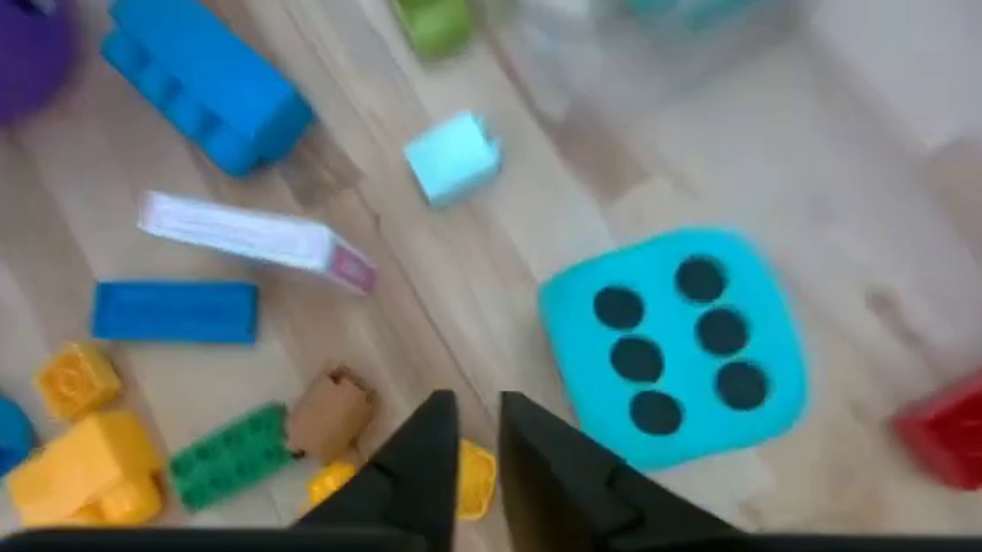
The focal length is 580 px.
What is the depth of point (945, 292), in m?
0.250
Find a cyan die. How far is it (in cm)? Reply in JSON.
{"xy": [675, 345], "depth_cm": 19.7}
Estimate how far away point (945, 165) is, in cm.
25.7
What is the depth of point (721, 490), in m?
0.259
